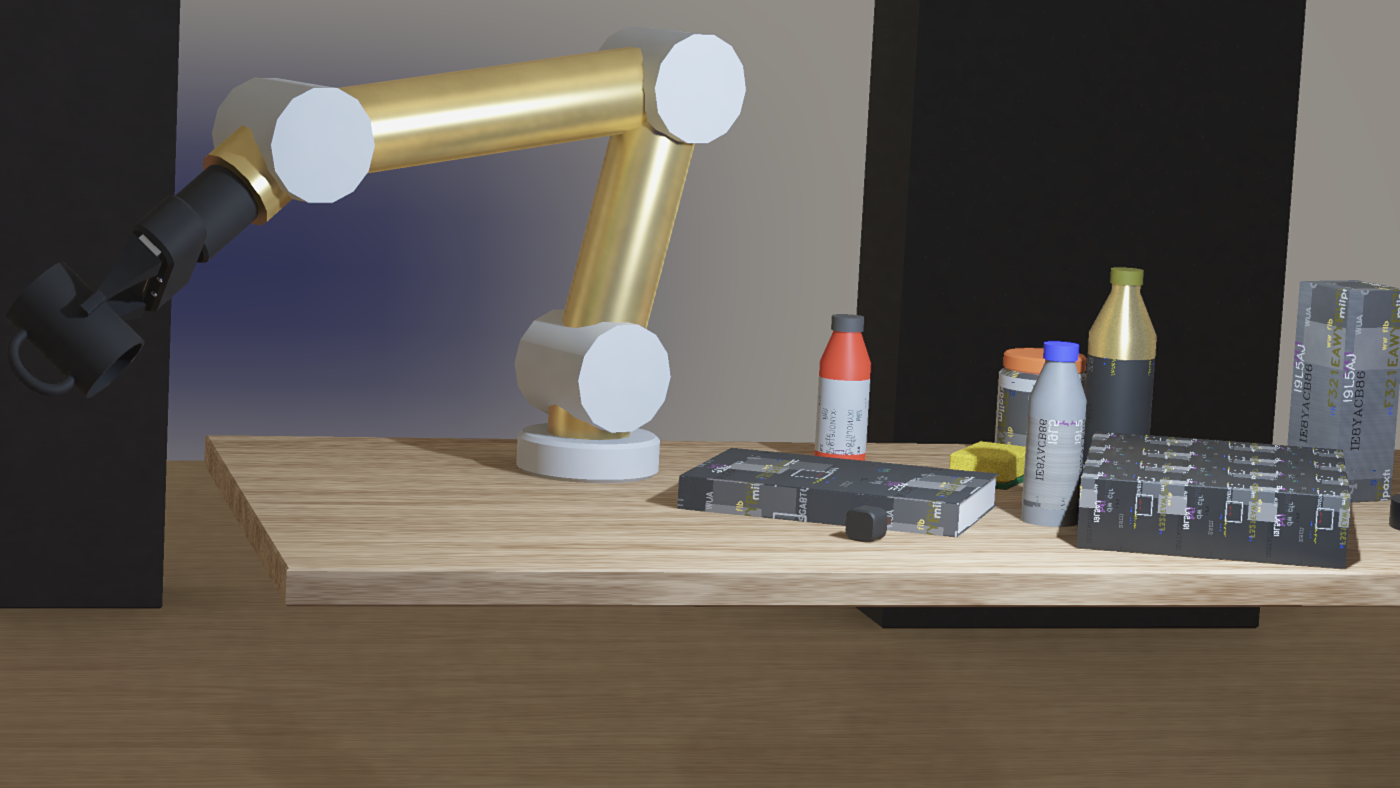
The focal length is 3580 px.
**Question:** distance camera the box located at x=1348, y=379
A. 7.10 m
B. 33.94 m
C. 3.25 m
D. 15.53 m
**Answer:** C

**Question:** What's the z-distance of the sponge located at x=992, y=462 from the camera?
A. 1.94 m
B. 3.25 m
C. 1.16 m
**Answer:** B

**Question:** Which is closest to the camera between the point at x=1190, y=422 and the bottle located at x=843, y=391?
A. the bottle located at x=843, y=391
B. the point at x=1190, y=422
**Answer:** A

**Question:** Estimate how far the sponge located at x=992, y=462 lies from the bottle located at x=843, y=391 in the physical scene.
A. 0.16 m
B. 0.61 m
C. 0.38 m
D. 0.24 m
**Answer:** A

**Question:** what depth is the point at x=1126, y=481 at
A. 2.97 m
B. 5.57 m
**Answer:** A

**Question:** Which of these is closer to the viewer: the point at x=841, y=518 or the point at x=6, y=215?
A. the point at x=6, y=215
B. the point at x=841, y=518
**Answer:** B

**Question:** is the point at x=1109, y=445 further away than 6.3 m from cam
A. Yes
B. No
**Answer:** B

